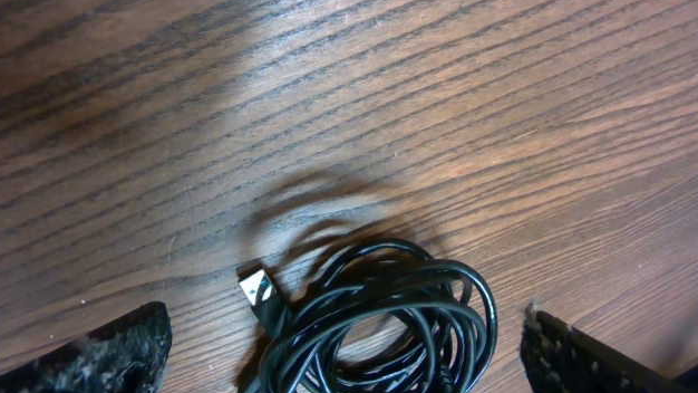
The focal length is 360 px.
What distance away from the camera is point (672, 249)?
0.893ft

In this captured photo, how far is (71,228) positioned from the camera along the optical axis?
4.95 inches

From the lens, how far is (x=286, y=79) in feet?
0.42

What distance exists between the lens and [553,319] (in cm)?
8.4

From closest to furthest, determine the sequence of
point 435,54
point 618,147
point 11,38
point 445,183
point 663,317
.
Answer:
point 11,38, point 435,54, point 445,183, point 618,147, point 663,317

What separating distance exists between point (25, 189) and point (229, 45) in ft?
0.26

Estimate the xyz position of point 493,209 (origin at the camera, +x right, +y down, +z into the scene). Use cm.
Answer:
(7.6, 0.7, 18.9)

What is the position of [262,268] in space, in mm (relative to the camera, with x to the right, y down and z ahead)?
(-37, 31, 156)

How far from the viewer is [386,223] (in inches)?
6.69

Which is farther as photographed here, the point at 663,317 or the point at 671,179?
the point at 663,317

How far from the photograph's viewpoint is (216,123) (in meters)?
0.13

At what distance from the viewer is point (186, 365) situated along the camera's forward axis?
0.553 ft

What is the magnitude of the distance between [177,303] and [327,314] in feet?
0.23

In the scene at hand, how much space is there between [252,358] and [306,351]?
2.63 inches

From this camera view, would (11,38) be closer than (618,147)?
Yes

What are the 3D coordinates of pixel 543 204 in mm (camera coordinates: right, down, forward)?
(109, 5, 201)

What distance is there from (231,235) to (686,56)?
244mm

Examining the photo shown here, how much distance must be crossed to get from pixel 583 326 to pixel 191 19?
1.071ft

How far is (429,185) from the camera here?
0.17 metres

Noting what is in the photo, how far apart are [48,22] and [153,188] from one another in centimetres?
5.5

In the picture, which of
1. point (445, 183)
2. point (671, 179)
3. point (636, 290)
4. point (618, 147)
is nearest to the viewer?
point (445, 183)

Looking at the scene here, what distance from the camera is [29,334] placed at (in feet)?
0.45

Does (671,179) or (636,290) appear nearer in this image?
(671,179)
